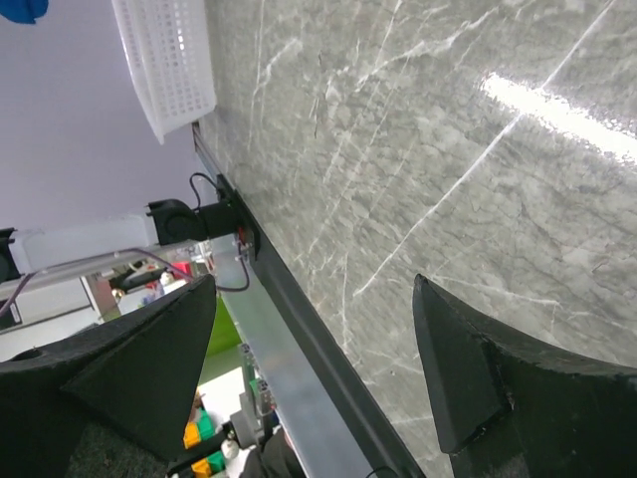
<question>Depth check: which is nearer the camera, point (250, 361) or point (47, 374)?</question>
<answer>Pretty sure it's point (47, 374).</answer>
<question>Tell which is farther away: point (130, 137) or point (513, 287).</question>
<answer>That would be point (130, 137).</answer>
<question>Guess how far point (212, 349) is from the lens.</question>
<answer>1325 millimetres from the camera.</answer>
<question>the depth at point (485, 132)?</question>
<answer>Somewhere near 206 millimetres.</answer>
<question>what's the real distance point (250, 361) to point (47, 374)</question>
<answer>Estimated: 1049 millimetres.</answer>
<question>What's the distance to point (510, 245) from the camera position?</question>
<answer>The camera is 212 millimetres from point (510, 245).</answer>
<question>Measure how far point (130, 137) and point (513, 287) are from each other.</question>
<answer>850 millimetres</answer>
